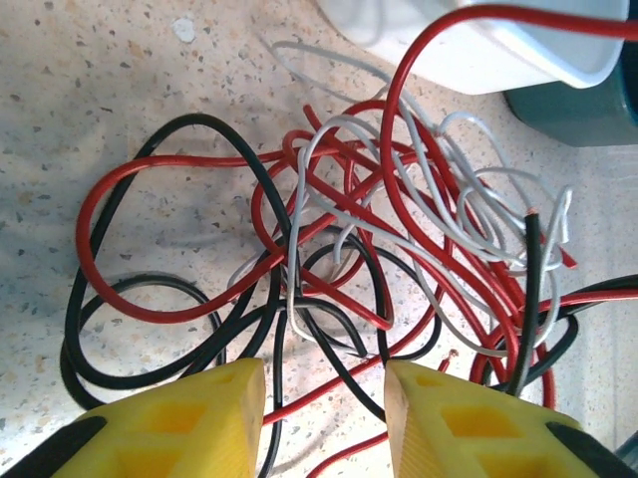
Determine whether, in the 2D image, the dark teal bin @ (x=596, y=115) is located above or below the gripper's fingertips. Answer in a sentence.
In the 2D image, the dark teal bin @ (x=596, y=115) is above the gripper's fingertips.
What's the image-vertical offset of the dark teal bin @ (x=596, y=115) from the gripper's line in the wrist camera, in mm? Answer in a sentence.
Moving 36 millimeters up aligns it.
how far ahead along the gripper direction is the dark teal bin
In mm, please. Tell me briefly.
Close to 164 millimeters.
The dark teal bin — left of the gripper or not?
No.
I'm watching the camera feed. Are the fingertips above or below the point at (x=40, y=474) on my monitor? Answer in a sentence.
In the shot, the fingertips are above the point at (x=40, y=474).
